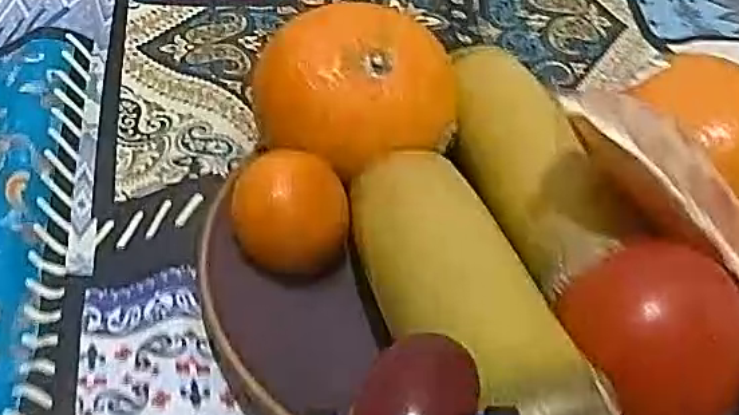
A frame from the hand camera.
If a printer prints this photo starting from its top edge, which of the banana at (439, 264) or the small orange at (291, 198) gets printed first?
(A) the small orange
(B) the banana
Answer:
(A) the small orange
If the large red tomato at (655, 319) were moved slightly leftward in the frame, would it get farther from the small orange at (291, 198) in the image?
(A) no
(B) yes
Answer:
(A) no
Which of the two gets the larger horizontal pixel coordinate, the small orange at (291, 198) or the large red tomato at (655, 319)?
(A) the small orange
(B) the large red tomato
Answer:
(B) the large red tomato
If paint floods the photo upward from the bottom, does the large red tomato at (655, 319) stay clear of it longer than the small orange at (291, 198)?
(A) yes
(B) no
Answer:
(B) no
